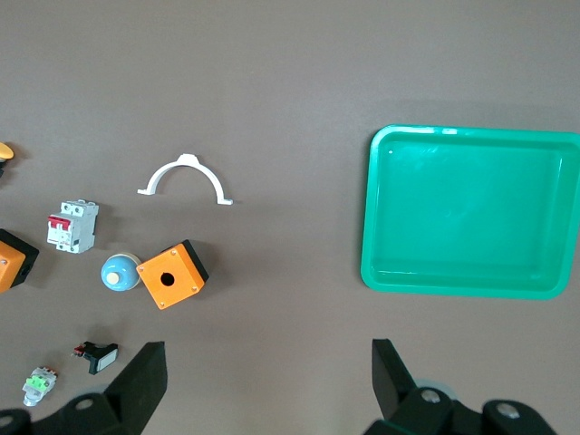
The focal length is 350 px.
Query: For a two-finger grasp, how wide is the orange-capped switch at (x=174, y=275)?
Result: Approximately 87 mm.
